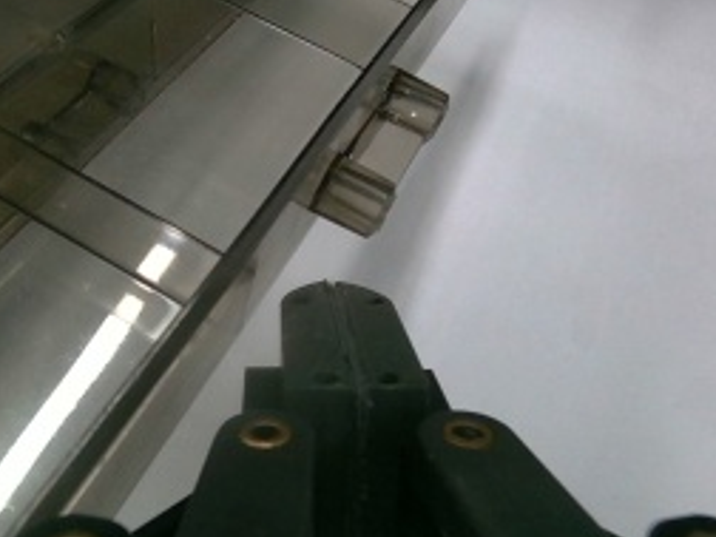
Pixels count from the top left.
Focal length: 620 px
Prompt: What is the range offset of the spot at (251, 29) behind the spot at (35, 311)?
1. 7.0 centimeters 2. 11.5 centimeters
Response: 1

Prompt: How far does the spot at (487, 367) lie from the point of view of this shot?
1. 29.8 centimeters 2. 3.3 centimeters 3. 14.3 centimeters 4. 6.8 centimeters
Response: 3

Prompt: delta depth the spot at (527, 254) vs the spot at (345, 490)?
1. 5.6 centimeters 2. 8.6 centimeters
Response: 2

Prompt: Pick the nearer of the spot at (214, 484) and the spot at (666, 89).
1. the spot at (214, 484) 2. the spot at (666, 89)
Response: 1

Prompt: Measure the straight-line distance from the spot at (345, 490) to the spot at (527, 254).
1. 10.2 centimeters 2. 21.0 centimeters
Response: 1

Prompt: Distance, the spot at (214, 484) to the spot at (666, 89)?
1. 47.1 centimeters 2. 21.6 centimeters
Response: 2

